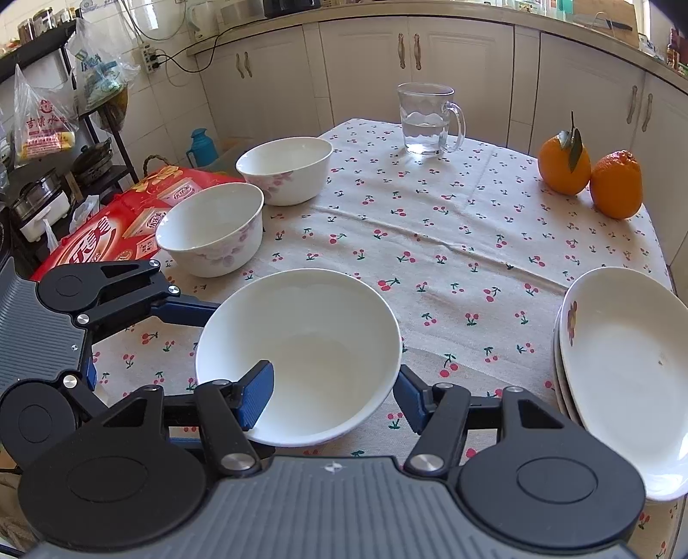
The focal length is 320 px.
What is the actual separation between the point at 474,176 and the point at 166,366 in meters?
0.403

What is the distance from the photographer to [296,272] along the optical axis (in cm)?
18.2

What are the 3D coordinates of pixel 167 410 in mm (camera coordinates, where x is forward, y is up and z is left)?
(85, -35, 51)

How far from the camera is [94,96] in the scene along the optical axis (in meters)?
0.731

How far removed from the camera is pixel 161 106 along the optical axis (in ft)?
4.314

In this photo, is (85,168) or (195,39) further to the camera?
(195,39)

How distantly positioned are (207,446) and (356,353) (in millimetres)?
115

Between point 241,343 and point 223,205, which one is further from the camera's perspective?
point 223,205

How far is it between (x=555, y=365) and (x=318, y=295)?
0.149m

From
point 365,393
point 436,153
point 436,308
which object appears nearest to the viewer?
point 365,393

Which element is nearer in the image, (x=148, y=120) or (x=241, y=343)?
(x=241, y=343)

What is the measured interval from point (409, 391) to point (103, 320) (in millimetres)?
156

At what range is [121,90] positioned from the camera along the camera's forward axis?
31.33 inches

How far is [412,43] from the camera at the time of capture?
84.4 cm

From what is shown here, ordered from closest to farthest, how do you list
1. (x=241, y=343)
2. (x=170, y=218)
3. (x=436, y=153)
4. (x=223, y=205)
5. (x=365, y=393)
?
(x=365, y=393) → (x=241, y=343) → (x=170, y=218) → (x=223, y=205) → (x=436, y=153)

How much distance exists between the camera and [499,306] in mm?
230

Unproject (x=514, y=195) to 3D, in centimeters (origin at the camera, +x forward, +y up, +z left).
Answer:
(33.4, 12.3, -22.1)

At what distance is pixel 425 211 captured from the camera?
0.325 meters

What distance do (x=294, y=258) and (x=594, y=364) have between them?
27.6 cm

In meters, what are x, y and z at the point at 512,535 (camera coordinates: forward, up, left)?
(0.034, -0.038, -0.028)

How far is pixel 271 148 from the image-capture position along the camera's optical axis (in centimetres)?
37.0

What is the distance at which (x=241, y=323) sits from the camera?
0.575 ft

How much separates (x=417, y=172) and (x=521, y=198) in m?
0.139
